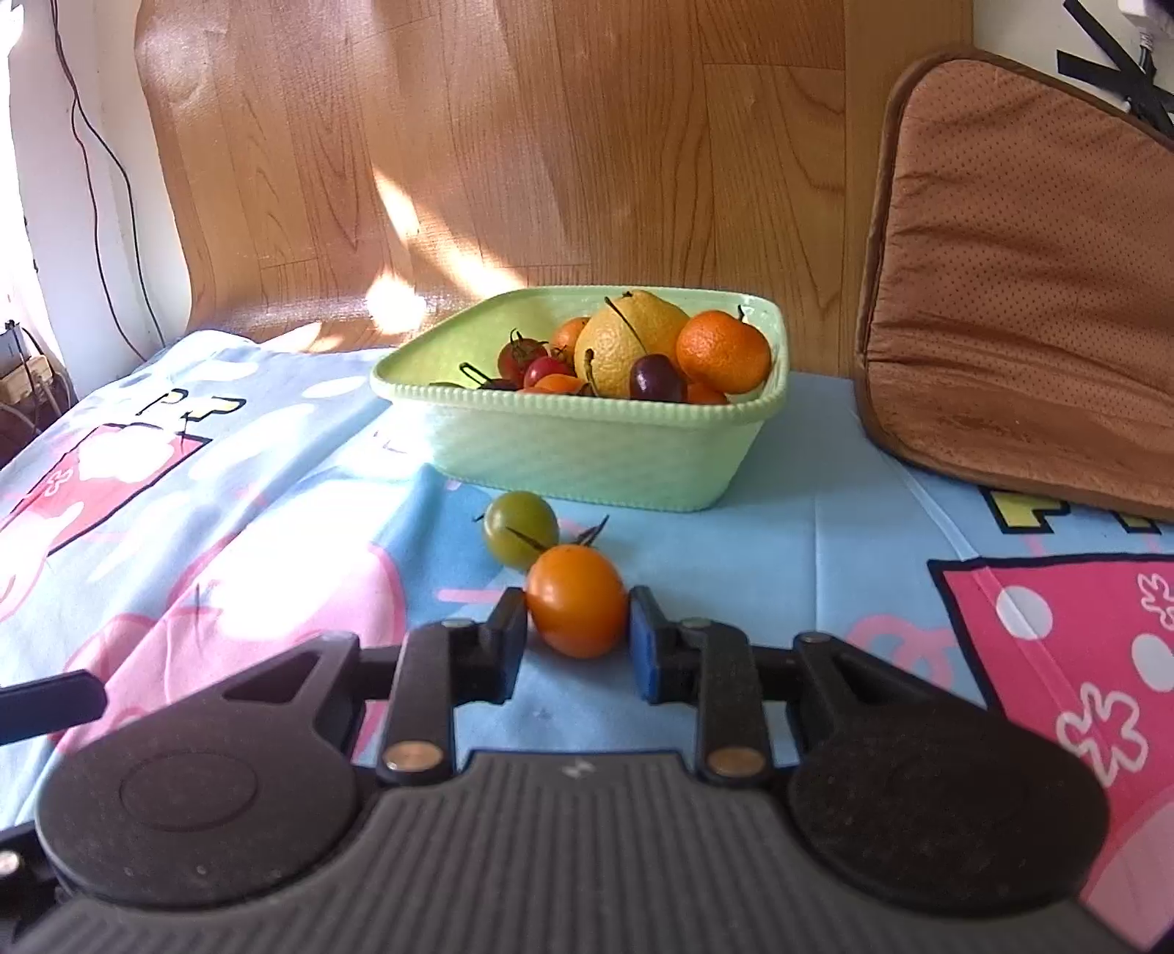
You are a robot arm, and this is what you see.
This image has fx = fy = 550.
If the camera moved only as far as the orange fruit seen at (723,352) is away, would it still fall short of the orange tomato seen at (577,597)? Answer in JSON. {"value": "no"}
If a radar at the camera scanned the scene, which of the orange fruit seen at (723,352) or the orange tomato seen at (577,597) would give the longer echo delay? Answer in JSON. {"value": "the orange fruit"}
